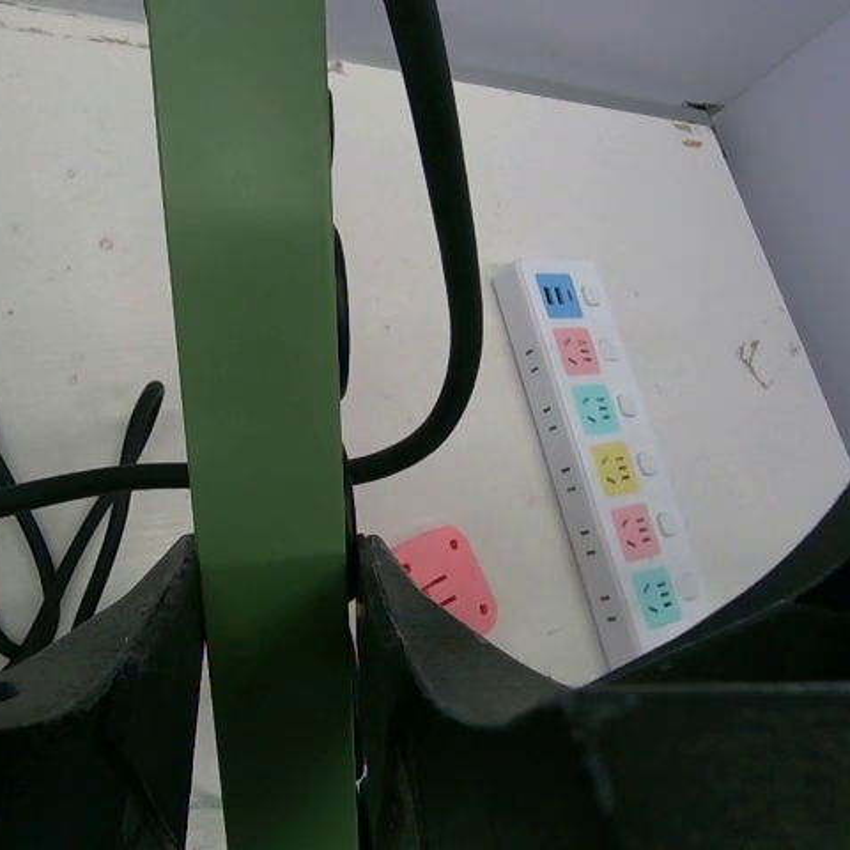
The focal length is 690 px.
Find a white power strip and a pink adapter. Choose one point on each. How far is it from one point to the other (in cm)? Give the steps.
White power strip: pixel (601, 457), depth ≈ 44.9 cm
Pink adapter: pixel (450, 574), depth ≈ 39.2 cm
Difference in the image plane ≈ 12.6 cm
Depth difference = 44.9 - 39.2 = 5.7 cm
Straight-line distance = √(difference in the image plane² + depth difference²) = √(12.6² + 5.7²) = 13.8 cm
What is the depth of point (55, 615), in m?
0.306
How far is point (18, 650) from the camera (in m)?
0.295
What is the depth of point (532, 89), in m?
0.619
